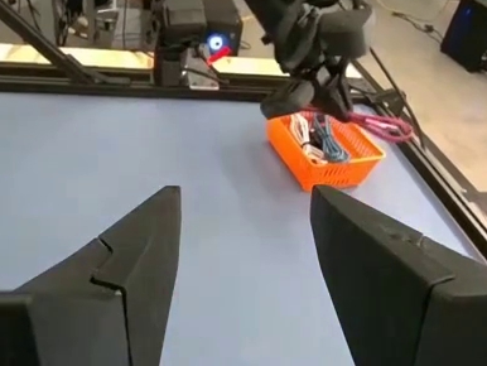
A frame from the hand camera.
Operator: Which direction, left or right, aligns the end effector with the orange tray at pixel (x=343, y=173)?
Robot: right
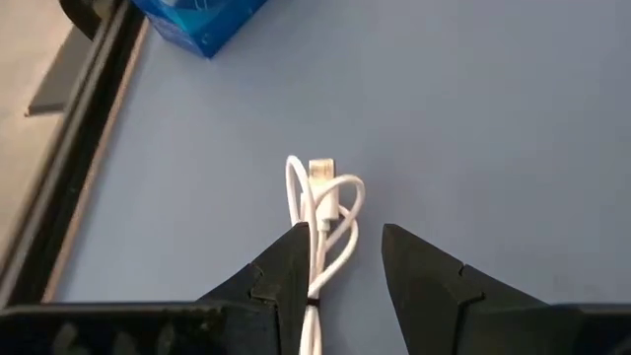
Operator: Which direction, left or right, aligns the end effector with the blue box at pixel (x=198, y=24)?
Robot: left
